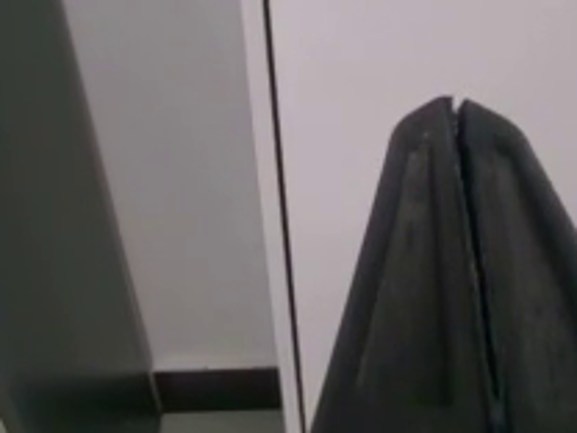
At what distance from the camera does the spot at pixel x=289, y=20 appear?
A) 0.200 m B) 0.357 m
B

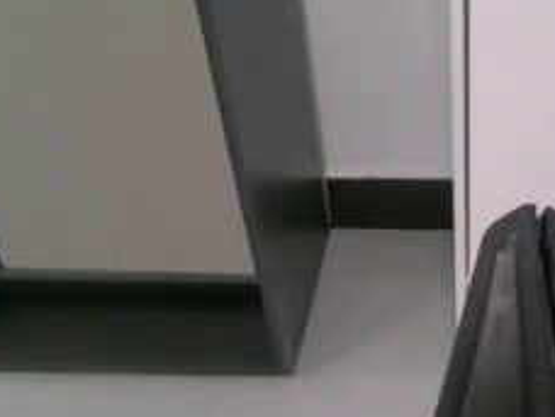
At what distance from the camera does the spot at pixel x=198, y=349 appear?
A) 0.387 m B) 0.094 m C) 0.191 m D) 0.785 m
D

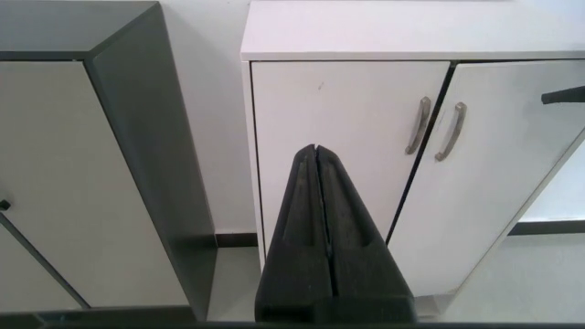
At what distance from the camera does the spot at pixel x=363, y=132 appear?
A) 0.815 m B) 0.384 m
B

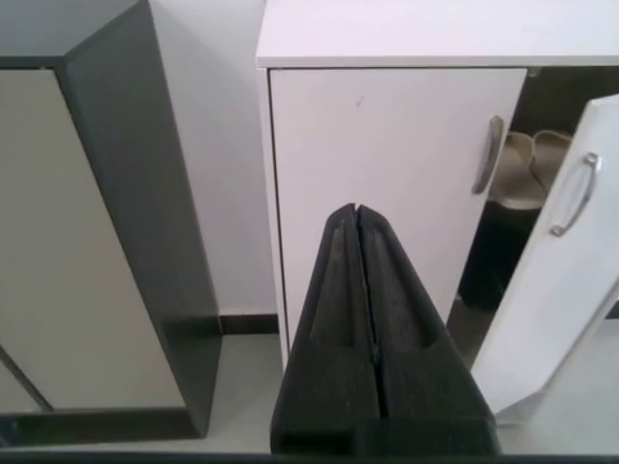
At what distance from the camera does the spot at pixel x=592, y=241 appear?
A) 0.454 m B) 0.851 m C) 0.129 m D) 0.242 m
A

